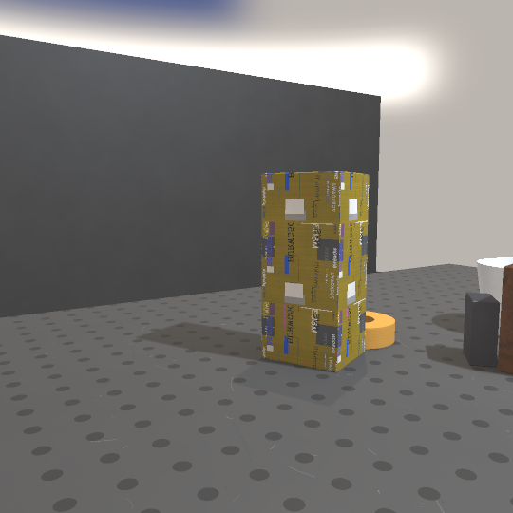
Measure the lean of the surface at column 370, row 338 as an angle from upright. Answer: 0°.
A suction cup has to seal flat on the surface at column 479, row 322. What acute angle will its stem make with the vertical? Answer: 90°.
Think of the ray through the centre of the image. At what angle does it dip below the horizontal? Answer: 7°.
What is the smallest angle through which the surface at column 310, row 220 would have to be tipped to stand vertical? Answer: 0°.
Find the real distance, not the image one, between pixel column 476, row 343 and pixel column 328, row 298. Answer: 127 millimeters.
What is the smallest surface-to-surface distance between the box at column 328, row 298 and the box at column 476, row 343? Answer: 84 millimeters.
